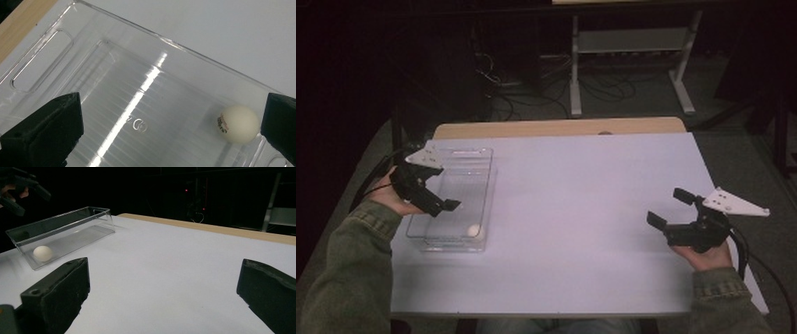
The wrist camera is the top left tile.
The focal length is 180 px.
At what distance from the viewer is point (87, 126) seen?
24.3 cm

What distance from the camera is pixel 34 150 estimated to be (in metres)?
0.056

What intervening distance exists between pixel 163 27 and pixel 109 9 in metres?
0.100

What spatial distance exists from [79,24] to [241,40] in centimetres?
24.9

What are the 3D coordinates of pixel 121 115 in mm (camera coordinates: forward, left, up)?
(240, 34, -41)

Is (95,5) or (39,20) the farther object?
(39,20)

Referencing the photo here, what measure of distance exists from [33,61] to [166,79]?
0.217 metres

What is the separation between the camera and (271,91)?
0.708 ft

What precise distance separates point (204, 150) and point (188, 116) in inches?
1.68

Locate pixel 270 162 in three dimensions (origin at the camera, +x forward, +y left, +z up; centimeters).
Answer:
(19.3, -13.5, -8.7)

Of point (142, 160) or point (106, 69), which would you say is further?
point (106, 69)

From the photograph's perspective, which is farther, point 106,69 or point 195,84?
point 106,69

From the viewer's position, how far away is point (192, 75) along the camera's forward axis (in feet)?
0.791

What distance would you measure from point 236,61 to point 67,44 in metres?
0.254

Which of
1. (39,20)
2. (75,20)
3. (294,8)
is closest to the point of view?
(294,8)

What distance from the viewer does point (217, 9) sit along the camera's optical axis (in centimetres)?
26.9

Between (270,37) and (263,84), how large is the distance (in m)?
0.070

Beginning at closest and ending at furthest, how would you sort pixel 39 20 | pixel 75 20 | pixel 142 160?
1. pixel 142 160
2. pixel 75 20
3. pixel 39 20

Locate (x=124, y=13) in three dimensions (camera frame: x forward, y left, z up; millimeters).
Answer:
(298, 37, 113)

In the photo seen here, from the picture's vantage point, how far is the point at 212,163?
0.661 feet

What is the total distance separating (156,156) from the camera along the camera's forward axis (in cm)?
21.5

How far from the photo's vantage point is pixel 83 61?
280mm

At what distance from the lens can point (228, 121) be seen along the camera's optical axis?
0.579 ft
